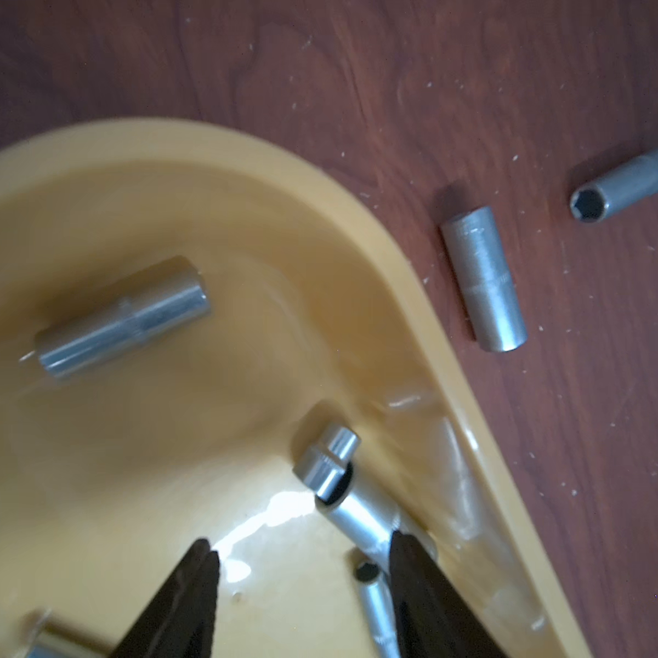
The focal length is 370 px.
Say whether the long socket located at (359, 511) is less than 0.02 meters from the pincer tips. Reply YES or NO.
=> NO
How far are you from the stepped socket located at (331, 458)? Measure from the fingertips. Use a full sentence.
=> Measured from the fingertips, the stepped socket located at (331, 458) is 3.4 centimeters away.
